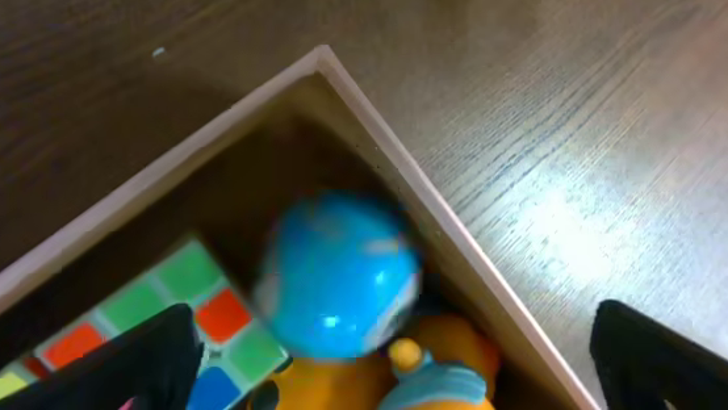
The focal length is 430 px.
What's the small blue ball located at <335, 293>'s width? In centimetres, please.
Best guess: 6.0 centimetres.

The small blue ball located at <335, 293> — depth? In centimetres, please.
Around 15.8 centimetres.

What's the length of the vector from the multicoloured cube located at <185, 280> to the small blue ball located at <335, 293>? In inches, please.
It's about 2.0 inches.

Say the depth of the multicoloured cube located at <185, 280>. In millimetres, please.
The multicoloured cube located at <185, 280> sits about 146 millimetres away.

